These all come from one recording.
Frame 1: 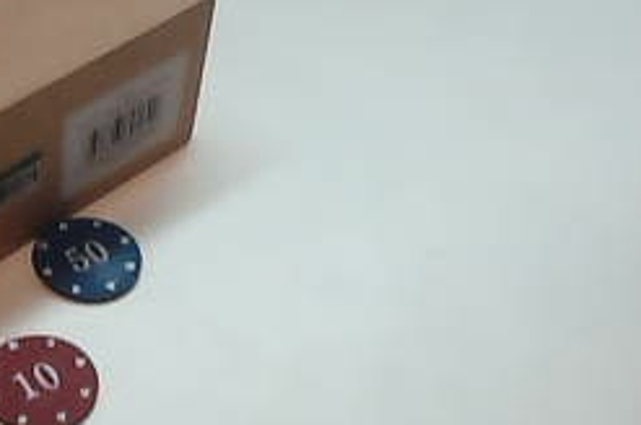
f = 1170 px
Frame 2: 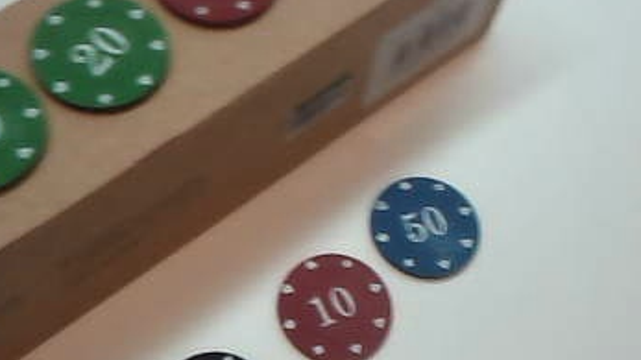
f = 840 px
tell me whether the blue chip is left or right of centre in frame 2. Right.
